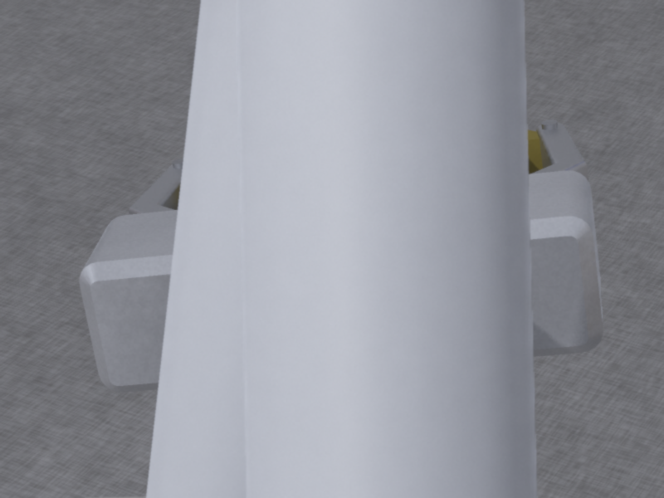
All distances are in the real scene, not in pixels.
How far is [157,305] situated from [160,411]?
6.32 inches

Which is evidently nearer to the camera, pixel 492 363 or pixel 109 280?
pixel 492 363

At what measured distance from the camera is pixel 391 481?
0.27 m

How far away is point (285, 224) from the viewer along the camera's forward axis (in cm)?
27.4

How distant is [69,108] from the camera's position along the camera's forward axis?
2379 millimetres

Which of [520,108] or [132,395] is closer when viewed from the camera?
[520,108]

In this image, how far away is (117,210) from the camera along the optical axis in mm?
2142

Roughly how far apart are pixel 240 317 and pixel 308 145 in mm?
41

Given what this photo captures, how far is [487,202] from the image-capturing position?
27.4cm

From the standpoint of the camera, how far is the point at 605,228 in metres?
2.07

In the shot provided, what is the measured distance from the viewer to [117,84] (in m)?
2.44

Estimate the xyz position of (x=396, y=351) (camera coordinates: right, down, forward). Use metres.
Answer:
(0.009, 0.014, 0.268)

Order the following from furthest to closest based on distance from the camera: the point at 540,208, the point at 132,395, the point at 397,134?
the point at 132,395, the point at 540,208, the point at 397,134

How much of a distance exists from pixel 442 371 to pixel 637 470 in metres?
1.45

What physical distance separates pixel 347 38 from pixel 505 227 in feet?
0.12

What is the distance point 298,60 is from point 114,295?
219 millimetres

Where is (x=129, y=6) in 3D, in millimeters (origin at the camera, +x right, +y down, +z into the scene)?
(-278, -332, 2662)

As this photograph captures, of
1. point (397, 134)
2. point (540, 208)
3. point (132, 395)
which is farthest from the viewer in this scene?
point (132, 395)

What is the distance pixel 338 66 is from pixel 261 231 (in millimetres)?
27

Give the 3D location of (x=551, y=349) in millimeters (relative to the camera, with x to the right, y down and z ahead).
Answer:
(54, 25, 477)

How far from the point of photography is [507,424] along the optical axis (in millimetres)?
276

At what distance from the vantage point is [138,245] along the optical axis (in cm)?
49.1
